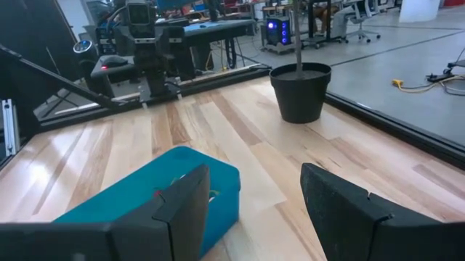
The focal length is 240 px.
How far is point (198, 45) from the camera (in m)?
1.121
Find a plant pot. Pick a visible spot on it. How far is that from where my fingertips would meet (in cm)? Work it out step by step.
Where the fingertips would meet: pixel (256, 171), depth ≈ 10.9 cm
Plant pot: pixel (301, 93), depth ≈ 45.3 cm
Forward = object depth - fingertip depth = 45.3 - 10.9 = 34.4 cm
Right of the fingertips ≈ 12.0 cm
Down from the fingertips ≈ -9.2 cm
Distance = sqrt(forward^2 + right^2 + down^2) = sqrt(34.4^2 + 12.0^2 + (-9.2)^2) = 37.6 cm
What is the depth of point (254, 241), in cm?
26.9
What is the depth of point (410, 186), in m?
0.303
